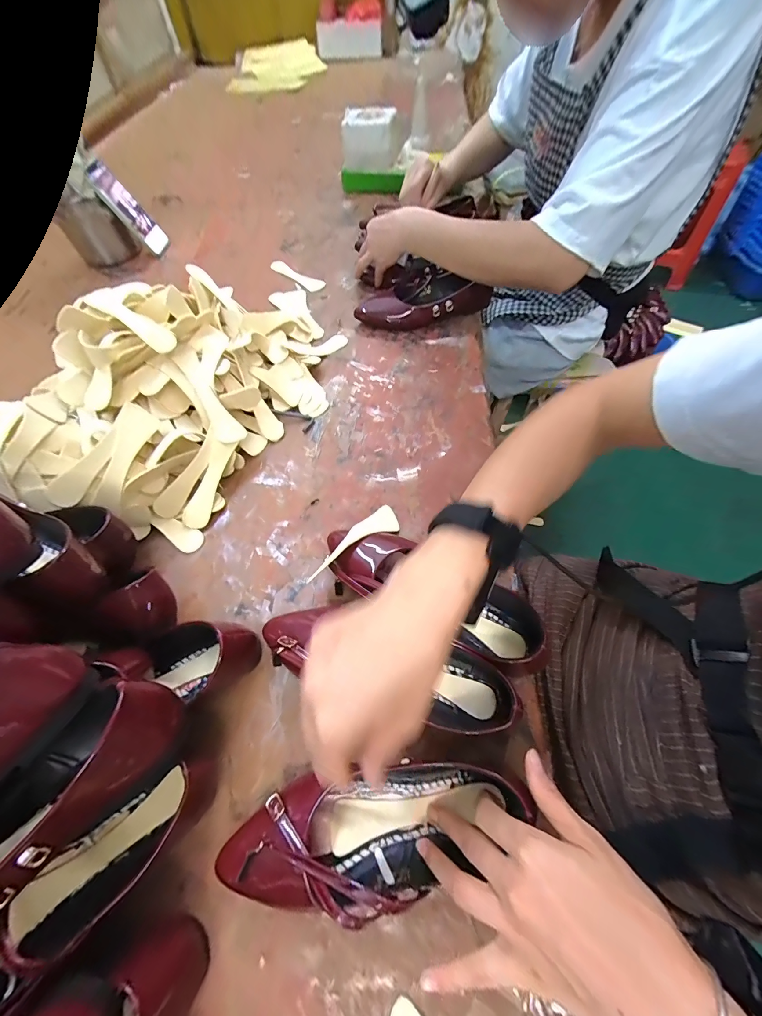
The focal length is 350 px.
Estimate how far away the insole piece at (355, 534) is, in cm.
39.6
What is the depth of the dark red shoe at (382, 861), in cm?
27.5
